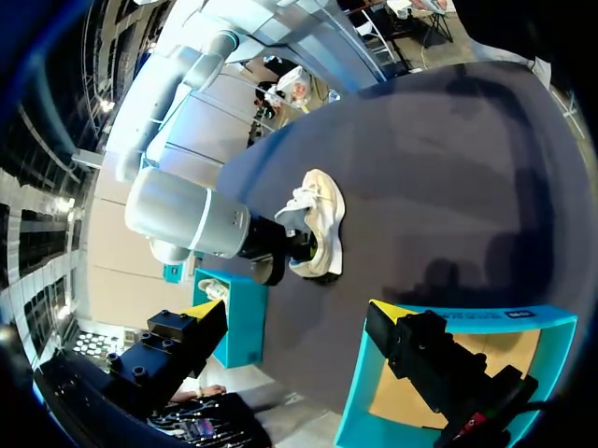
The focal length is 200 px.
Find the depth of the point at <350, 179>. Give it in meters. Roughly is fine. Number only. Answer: 0.49
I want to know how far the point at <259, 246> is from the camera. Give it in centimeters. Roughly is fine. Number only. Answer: 33
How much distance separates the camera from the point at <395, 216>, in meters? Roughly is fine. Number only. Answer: 0.39
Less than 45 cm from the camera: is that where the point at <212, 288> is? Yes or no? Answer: no
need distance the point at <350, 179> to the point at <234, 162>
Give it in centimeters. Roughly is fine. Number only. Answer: 80
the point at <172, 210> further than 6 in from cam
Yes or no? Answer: yes
